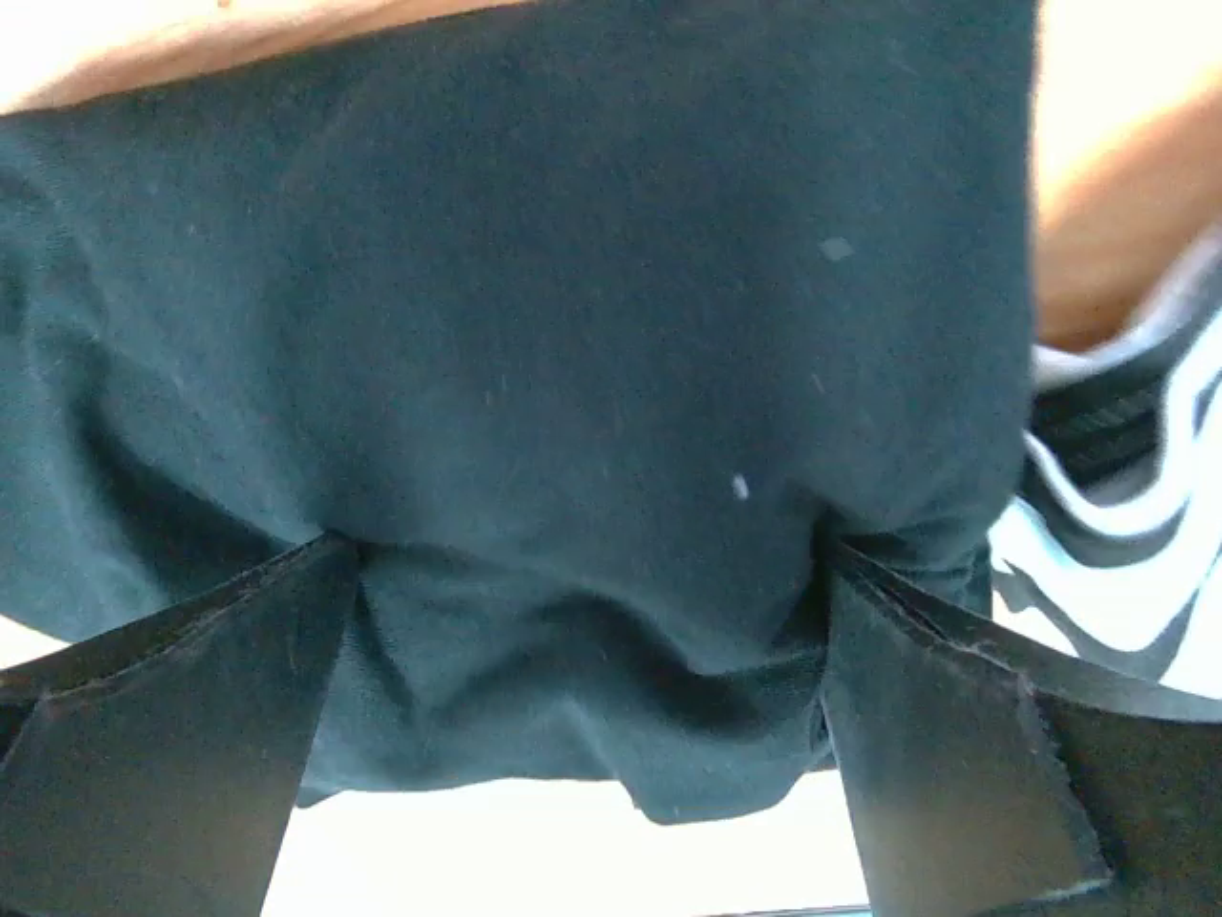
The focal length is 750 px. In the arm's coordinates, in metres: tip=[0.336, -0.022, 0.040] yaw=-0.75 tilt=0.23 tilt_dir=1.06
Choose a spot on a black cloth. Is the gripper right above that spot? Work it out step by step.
Black cloth: at (573, 344)
Where the gripper would land: (573, 551)
Error right in the image ≈ 0.001 m
Error up in the image ≈ 0.049 m
Image right, in the arm's axes = (cos(yaw), sin(yaw)) = (cos(-0.75), sin(-0.75)) = (0.732, -0.682)
Image up, in the arm's axes = (-sin(yaw), cos(yaw)) = (0.682, 0.732)
Move = error right × image right + error up × image up = 0.001 × (0.732, -0.682) + 0.049 × (0.682, 0.732) = (0.034, 0.035) m
Goal = tip + move = (0.336, -0.022) + (0.034, 0.035) = (0.370, 0.013) m
Distance to move = √(0.034² + 0.035²) = 0.049 m
Lined up (within 0.02 m)? 0.049 ≥ 0.02, so no
